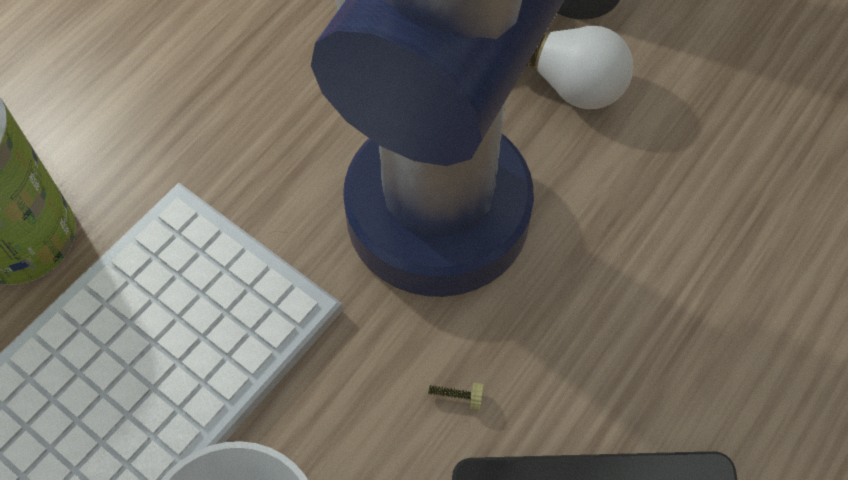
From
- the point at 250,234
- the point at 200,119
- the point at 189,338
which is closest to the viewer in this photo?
the point at 189,338

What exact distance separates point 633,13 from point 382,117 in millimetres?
300

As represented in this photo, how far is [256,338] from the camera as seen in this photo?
0.562 metres

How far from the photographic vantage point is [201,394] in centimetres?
54.4

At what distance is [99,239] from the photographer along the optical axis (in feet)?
1.992

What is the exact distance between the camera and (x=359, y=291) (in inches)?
23.26

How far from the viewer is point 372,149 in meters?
0.595

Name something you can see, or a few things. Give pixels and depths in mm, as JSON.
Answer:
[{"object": "bulb", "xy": [585, 65], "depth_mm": 609}]

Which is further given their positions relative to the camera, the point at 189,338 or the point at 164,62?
the point at 164,62

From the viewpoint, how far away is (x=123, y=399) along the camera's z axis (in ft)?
1.780

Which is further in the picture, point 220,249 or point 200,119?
point 200,119

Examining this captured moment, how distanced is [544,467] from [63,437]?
25.6cm

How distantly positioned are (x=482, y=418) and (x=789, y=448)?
0.167m

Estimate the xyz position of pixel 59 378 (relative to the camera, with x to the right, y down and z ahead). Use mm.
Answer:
(-198, 75, 548)

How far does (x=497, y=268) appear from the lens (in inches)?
22.75

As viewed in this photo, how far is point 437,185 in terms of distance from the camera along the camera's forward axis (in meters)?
0.519

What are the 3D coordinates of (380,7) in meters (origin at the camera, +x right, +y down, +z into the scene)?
(-0.018, -0.095, 0.413)

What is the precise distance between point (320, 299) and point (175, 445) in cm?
11.2
